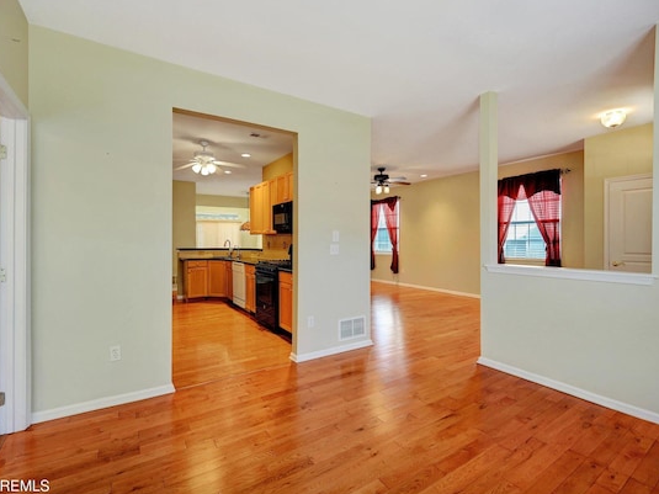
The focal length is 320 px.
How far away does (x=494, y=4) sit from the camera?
213 cm

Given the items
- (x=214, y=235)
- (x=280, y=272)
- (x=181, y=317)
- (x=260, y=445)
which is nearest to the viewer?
(x=260, y=445)

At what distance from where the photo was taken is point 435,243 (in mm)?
8033

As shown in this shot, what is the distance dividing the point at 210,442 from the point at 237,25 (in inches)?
111

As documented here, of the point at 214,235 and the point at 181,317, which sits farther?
the point at 214,235

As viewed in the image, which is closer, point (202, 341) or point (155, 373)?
point (155, 373)

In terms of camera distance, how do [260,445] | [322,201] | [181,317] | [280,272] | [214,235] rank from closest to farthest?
[260,445] → [322,201] → [280,272] → [181,317] → [214,235]

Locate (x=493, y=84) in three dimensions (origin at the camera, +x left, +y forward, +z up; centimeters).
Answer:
(-160, 323, 159)

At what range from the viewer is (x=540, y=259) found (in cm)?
619

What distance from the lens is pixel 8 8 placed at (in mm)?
1841

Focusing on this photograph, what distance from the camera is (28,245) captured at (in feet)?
7.09

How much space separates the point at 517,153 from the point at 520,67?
3312 millimetres

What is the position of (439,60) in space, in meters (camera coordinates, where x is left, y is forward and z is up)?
(-0.93, 2.79, 1.58)

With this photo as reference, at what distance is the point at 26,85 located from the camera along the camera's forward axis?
2166 millimetres

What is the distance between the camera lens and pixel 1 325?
6.70 ft

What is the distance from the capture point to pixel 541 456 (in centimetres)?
196

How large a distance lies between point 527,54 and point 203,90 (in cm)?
277

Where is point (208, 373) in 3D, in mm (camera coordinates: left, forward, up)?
(1168, 3080, -1222)

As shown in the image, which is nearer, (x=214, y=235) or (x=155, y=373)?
(x=155, y=373)

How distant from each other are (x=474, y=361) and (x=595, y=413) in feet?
3.58

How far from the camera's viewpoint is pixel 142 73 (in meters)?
2.60

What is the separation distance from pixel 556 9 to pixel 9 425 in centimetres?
453

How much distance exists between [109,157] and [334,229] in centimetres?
220
